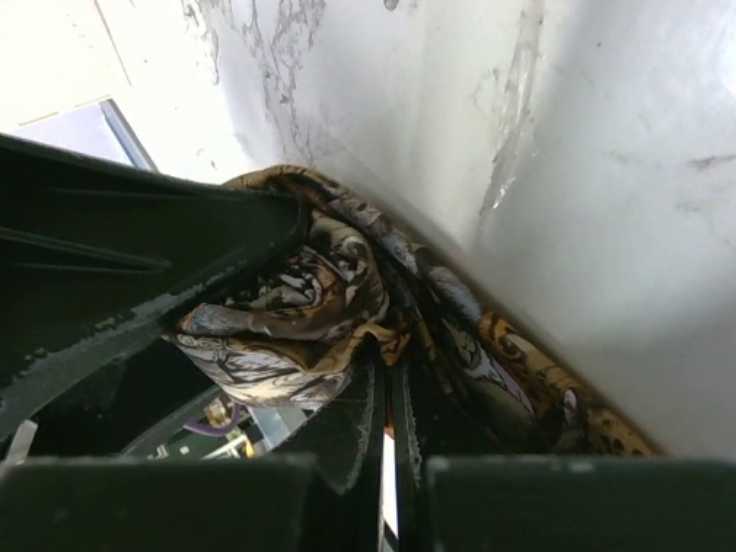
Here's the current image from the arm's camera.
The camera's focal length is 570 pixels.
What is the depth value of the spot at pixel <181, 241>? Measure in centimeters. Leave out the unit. 13.6
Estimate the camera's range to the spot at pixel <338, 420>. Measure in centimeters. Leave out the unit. 9.3
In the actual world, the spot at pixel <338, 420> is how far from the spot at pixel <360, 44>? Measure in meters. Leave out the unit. 0.069
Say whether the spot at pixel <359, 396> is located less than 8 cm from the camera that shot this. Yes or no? no
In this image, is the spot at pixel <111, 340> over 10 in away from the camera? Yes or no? no
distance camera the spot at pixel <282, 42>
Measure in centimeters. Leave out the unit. 13.9
